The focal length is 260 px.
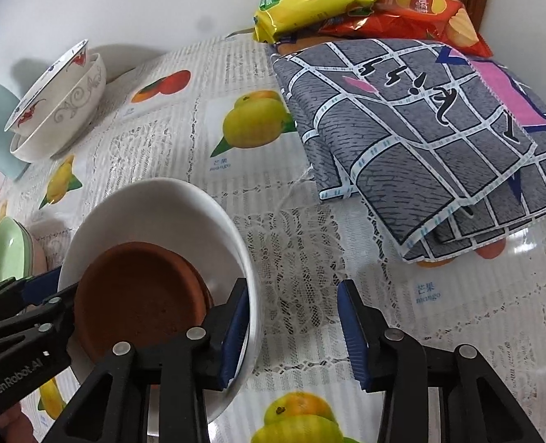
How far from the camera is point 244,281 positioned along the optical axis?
3.78 inches

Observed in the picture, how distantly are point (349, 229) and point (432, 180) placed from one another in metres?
0.066

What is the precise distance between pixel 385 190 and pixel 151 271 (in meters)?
0.116

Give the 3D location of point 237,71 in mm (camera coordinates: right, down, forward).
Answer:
(-43, -166, 246)

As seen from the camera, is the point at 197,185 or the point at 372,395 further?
the point at 197,185

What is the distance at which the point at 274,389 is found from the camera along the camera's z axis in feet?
0.396

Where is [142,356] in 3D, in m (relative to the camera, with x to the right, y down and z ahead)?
(-0.044, 0.044, 0.068)

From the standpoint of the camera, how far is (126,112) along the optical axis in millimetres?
251

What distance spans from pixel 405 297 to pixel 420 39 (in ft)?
0.843

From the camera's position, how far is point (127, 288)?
0.375 feet

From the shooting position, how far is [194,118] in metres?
0.217

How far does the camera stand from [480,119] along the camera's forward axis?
136mm

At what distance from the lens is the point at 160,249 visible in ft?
0.375

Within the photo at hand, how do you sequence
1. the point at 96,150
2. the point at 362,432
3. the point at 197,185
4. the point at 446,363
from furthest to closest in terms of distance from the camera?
the point at 96,150 > the point at 197,185 > the point at 362,432 > the point at 446,363

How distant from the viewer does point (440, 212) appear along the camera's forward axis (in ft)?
0.275

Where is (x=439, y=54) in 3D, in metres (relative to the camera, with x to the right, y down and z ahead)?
(0.134, -0.140, 0.143)

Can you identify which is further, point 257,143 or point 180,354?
point 257,143

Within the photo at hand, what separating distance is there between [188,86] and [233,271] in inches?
9.21

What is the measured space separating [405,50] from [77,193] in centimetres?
33.8

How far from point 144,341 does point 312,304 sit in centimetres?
9.5

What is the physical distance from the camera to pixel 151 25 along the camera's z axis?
0.276 m

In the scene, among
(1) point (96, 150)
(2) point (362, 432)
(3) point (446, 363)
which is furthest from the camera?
(1) point (96, 150)
